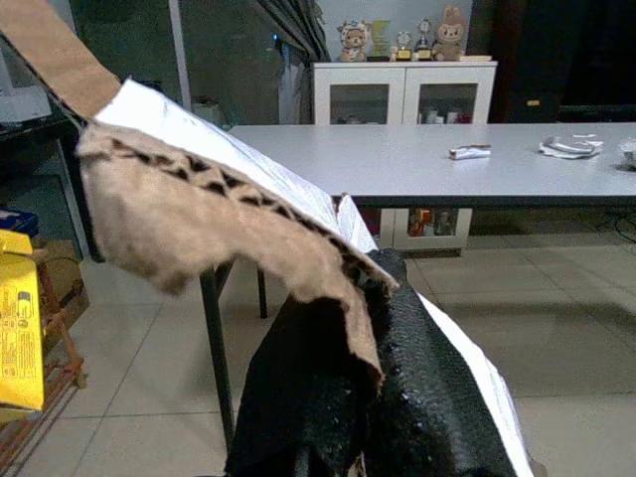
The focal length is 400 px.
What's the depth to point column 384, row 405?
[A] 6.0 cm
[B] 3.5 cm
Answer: A
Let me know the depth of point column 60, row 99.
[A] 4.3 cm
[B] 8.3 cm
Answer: B
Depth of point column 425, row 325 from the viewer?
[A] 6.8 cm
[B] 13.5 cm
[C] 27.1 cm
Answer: A
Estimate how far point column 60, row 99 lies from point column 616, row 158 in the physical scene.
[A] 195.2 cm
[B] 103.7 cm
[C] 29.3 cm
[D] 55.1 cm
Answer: B
